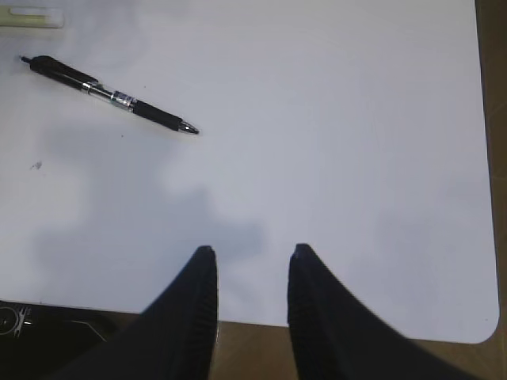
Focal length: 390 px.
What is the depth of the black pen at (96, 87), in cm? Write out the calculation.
True size: about 14.9 cm
Edge pixels: (24, 56), (198, 130)
Size in the image = sqrt((198 - 24)^2 + (130 - 56)^2) = 189 px
Distance from the camera = focal length * true size / size in the image = 390 * 14.9 / 189 = 30.7 cm
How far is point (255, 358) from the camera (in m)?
0.295
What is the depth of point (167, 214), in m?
0.302
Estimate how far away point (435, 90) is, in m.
0.384
